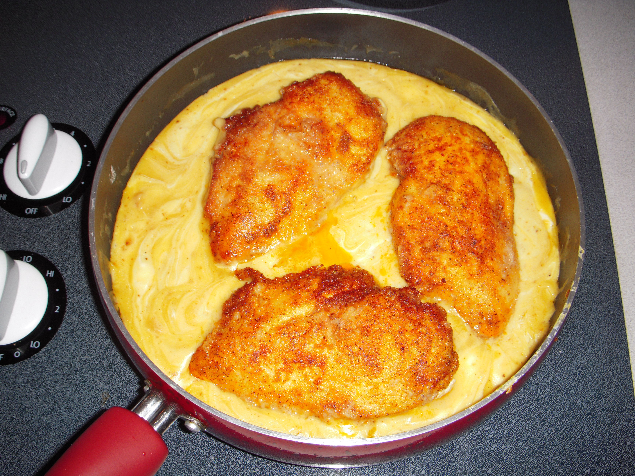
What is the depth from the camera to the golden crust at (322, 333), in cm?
42.4
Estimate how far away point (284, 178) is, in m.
0.470
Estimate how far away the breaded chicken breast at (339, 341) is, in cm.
42.4
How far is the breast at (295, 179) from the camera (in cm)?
48.3
